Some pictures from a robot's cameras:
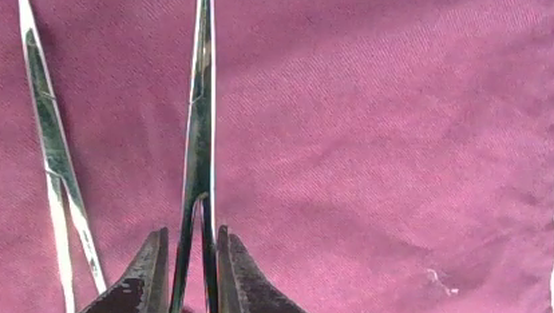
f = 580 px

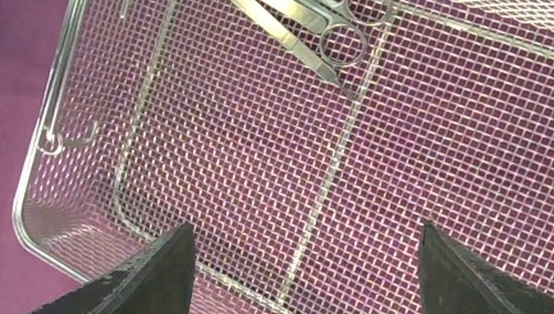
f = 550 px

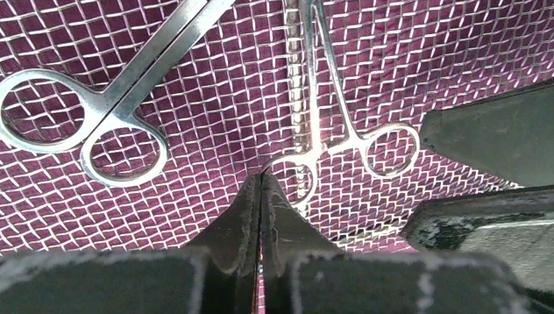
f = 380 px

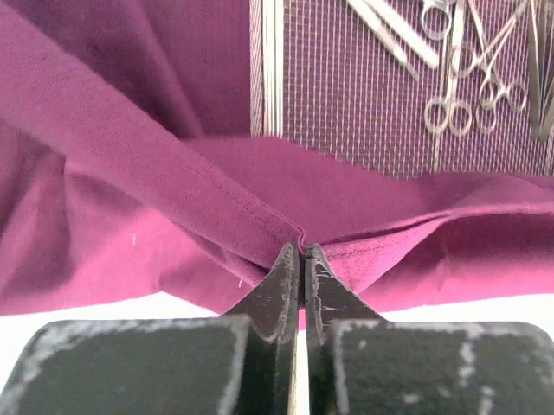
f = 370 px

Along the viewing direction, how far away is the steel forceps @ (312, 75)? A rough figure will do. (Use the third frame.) 13 centimeters.
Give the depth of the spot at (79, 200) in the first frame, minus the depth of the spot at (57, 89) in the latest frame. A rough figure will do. -4 centimeters.
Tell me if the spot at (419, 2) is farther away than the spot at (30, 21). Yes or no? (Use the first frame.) Yes.
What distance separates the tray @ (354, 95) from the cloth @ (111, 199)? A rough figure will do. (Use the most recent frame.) 19 centimeters.
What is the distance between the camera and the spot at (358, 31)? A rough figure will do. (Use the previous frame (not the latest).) 13 centimeters.
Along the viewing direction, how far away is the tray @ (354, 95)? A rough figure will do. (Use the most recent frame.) 30 centimeters.
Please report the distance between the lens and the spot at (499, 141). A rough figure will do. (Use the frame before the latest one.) 14 centimeters.
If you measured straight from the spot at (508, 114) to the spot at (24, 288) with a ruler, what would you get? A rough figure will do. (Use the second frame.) 40 centimeters.
